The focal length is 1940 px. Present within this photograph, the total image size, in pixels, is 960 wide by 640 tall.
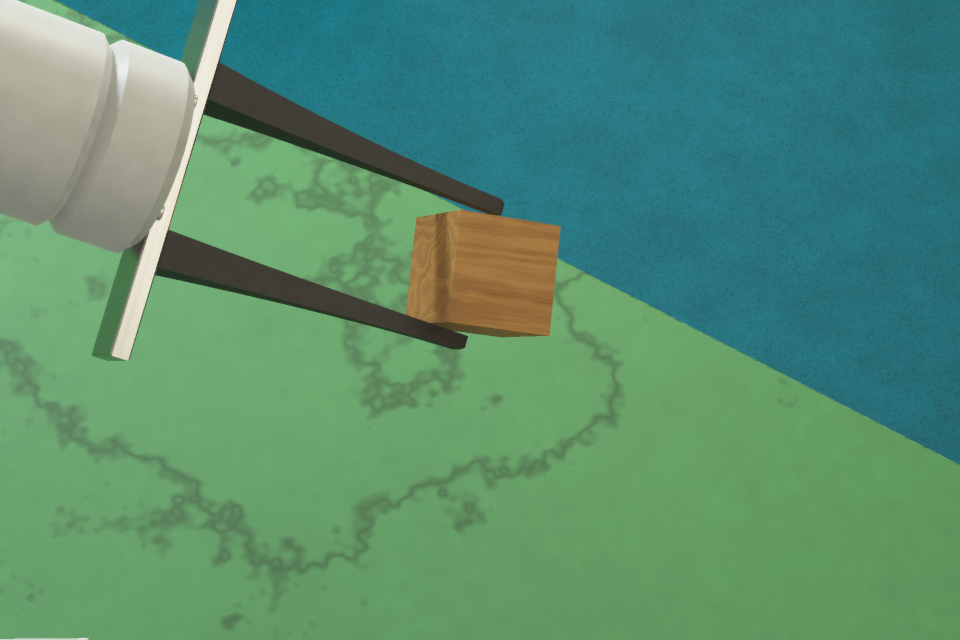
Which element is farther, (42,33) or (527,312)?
(527,312)

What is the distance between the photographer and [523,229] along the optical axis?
2.010 feet

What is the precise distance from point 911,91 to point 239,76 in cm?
139.2

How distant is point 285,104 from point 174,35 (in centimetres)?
140.4

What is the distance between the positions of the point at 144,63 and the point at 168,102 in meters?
0.015

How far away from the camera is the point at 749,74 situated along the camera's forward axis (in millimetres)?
1897

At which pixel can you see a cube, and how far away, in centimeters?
(483, 273), 60.6 centimeters

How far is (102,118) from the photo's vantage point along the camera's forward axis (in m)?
0.547

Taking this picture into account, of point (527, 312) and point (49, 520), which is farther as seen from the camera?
point (49, 520)

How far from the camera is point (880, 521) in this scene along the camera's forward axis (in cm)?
76.1

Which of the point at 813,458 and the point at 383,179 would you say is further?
the point at 383,179

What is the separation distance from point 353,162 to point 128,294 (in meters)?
0.087

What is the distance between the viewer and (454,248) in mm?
604

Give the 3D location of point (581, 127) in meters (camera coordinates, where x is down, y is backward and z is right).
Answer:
(-0.185, -1.866, 0.097)

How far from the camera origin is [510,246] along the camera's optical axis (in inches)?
24.04

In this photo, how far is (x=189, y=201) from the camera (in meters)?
0.865

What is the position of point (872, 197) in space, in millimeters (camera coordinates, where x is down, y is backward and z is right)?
(-114, -1804, 364)

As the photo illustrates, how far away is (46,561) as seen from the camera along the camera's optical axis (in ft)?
2.505
